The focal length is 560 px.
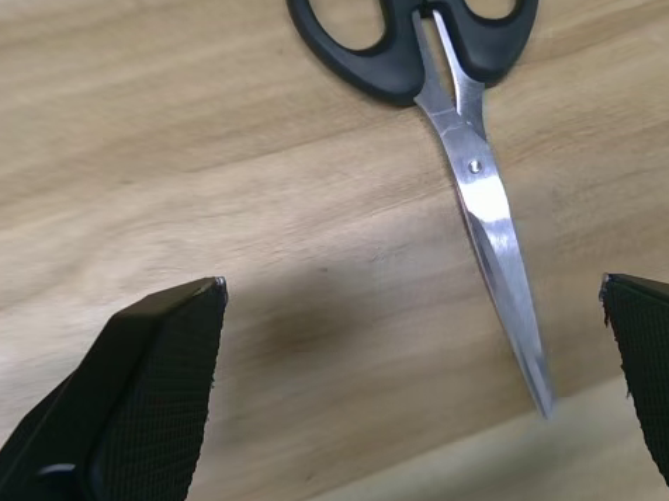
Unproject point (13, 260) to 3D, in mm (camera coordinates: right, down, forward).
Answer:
(-77, 2, 138)

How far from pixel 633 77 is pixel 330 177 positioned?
91 millimetres

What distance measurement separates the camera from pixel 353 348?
0.471 ft

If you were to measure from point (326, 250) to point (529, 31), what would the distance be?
7.9 centimetres

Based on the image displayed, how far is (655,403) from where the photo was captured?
0.273 feet

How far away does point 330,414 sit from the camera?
0.14 metres

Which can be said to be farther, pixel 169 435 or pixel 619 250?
pixel 619 250

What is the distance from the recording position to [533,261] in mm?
146

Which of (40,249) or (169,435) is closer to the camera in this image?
(169,435)

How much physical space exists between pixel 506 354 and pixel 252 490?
74 millimetres

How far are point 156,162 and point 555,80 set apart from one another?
0.358 ft

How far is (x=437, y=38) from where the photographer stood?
14.6cm

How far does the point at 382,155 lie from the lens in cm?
14.6

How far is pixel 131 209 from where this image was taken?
0.462 feet

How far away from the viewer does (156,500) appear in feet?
0.24

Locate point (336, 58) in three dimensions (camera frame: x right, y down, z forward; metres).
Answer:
(0.001, -0.049, 0.140)

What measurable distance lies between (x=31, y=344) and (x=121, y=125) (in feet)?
0.19

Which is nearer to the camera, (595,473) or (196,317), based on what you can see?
(196,317)

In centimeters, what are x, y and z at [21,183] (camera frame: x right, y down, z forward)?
(-7.6, -1.7, 14.0)

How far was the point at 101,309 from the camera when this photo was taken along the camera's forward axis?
0.14 m

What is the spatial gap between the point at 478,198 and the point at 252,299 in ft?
0.21
